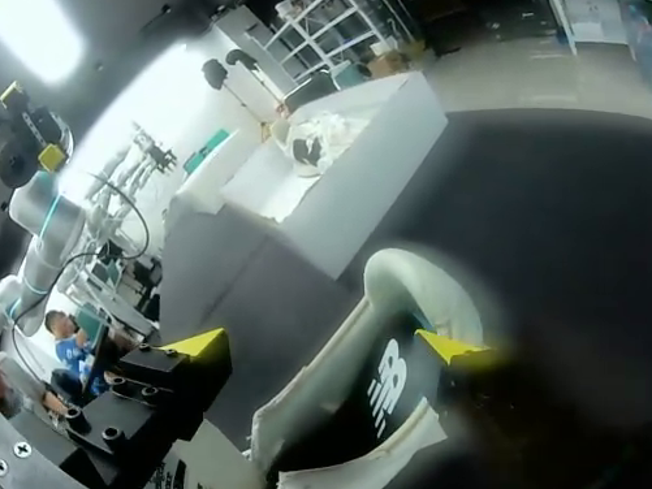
<question>Work out how far the spot at (333, 303) is from the camera's viewpoint.
[a] 2.54 meters
[b] 0.30 meters
[c] 0.61 meters
[d] 1.24 meters</question>
<answer>[b]</answer>
<question>Say the depth of the spot at (143, 269).
[a] 3.19 meters
[b] 0.53 meters
[c] 1.75 meters
[d] 0.96 meters</question>
<answer>[a]</answer>
<question>camera to the spot at (353, 70) distance pls
[a] 3.11 meters
[b] 1.64 meters</question>
<answer>[a]</answer>
<question>the camera and the spot at (414, 27) more than 4.4 meters apart?
[a] Yes
[b] No</question>
<answer>[b]</answer>
<question>The spot at (496, 40) vs the spot at (318, 50), which is nearer the lens?
[a] the spot at (318, 50)
[b] the spot at (496, 40)</question>
<answer>[b]</answer>
